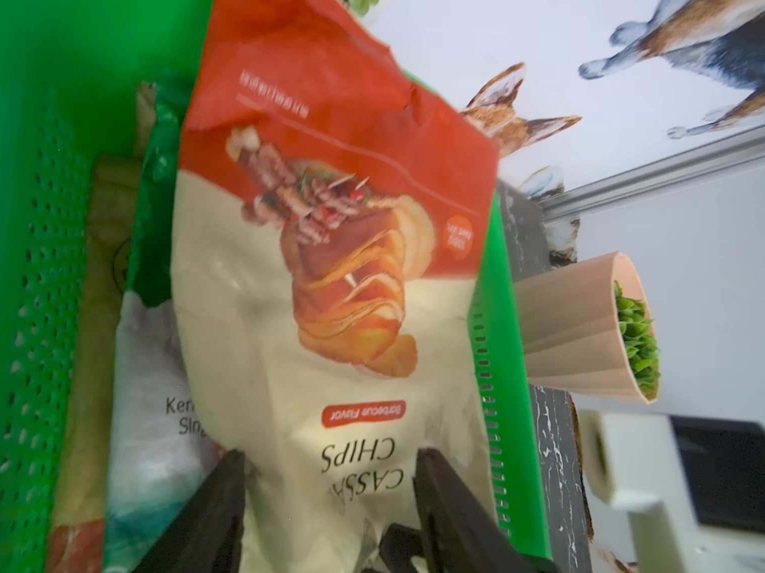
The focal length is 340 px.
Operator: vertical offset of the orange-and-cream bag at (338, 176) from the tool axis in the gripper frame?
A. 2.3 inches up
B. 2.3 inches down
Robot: A
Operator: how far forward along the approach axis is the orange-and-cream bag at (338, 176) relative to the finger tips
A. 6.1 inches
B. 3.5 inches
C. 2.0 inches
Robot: B
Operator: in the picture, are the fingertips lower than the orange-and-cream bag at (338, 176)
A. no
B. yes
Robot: B
